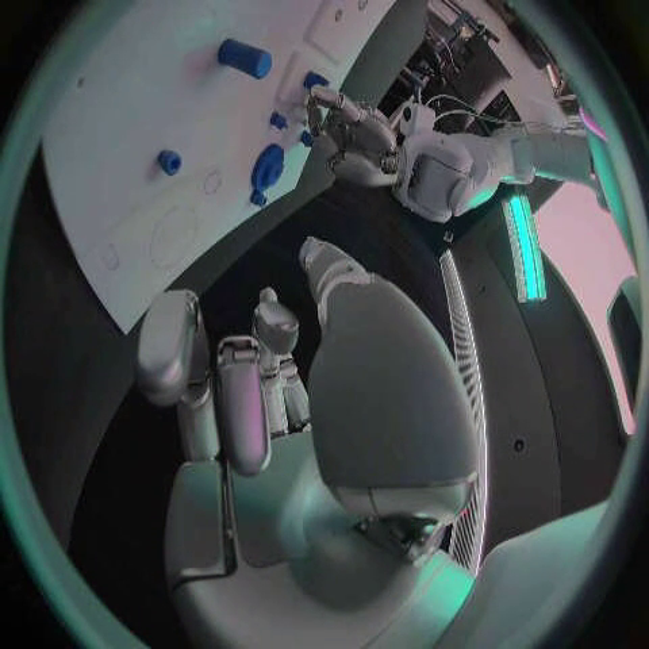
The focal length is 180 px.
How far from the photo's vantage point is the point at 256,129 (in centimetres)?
15.9

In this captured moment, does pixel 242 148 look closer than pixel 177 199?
No

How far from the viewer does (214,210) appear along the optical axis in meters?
0.192

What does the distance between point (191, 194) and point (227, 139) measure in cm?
5.7

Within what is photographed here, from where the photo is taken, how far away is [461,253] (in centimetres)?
213.4

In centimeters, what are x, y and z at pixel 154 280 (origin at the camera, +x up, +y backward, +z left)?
(3.9, -15.3, 18.3)

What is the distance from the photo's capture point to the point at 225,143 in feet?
0.447

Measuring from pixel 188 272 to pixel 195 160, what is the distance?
14.8 cm

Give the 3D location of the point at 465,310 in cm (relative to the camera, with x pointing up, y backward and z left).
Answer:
(12.6, -165.4, -164.1)

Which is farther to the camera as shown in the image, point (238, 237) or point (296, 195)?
point (296, 195)

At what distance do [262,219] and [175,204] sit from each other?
264 mm

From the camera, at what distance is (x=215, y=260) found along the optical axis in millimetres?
287

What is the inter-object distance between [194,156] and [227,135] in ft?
0.137

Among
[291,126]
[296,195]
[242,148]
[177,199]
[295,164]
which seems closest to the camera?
[177,199]

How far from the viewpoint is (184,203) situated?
13.8cm

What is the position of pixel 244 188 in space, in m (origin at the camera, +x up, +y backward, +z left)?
(0.156, -0.223, 0.107)

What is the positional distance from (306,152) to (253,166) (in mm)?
164

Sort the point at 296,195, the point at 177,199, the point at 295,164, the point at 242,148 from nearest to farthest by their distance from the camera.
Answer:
the point at 177,199 → the point at 242,148 → the point at 295,164 → the point at 296,195

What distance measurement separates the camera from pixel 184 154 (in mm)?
102

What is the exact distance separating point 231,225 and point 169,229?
5.02 inches

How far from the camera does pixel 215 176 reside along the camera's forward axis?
157 millimetres

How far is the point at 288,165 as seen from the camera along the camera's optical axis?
0.293 m
